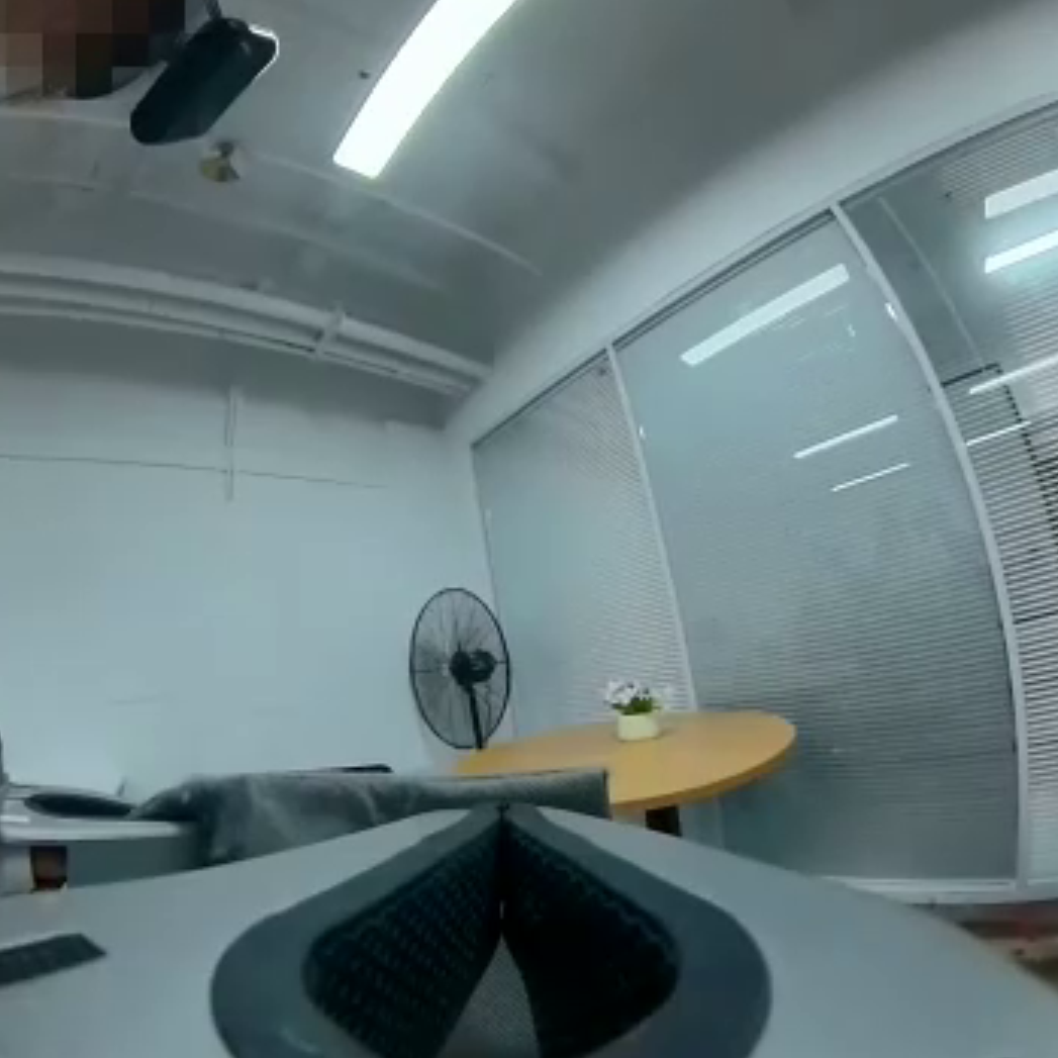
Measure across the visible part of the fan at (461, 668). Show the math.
Real size ≈ 47.3 cm
Endpoints: (410, 668), (507, 668)
Size in pixels = 507 - 410 = 97 px
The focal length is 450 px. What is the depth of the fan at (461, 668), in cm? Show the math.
Depth = focal length · real size / size in pixels = 450 · 47.3 / 97 = 219.4 cm
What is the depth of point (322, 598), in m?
2.176
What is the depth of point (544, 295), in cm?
226.4
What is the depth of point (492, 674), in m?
2.242
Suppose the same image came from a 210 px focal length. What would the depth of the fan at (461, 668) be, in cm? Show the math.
Depth = focal length · real size / size in pixels = 210 · 47.3 / 97 = 102.4 cm
